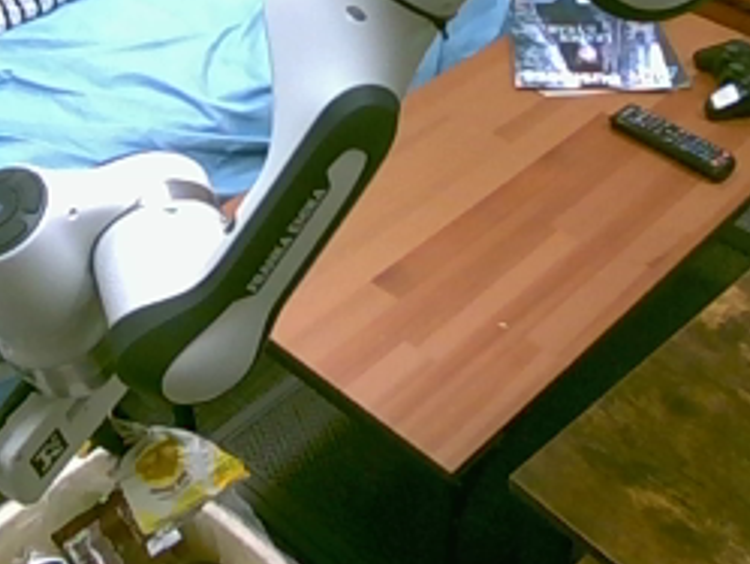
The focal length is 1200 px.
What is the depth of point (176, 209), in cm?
79.3
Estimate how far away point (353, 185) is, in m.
0.734
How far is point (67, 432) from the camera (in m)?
0.897
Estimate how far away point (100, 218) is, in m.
0.785
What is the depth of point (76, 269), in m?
0.787
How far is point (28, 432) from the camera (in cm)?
85.3
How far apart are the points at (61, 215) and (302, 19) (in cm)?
20.4
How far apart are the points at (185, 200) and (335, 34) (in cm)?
17.7
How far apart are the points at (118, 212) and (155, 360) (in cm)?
10.6
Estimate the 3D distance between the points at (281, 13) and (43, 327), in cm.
26.7
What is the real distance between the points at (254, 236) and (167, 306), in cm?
7.4
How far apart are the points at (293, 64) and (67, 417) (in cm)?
36.2
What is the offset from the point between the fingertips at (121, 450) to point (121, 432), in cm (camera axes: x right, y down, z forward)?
0.8, -2.5, -3.6
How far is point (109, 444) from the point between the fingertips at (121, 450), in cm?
5.0
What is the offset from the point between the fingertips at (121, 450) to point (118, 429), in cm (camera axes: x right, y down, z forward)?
0.7, -2.9, -4.2
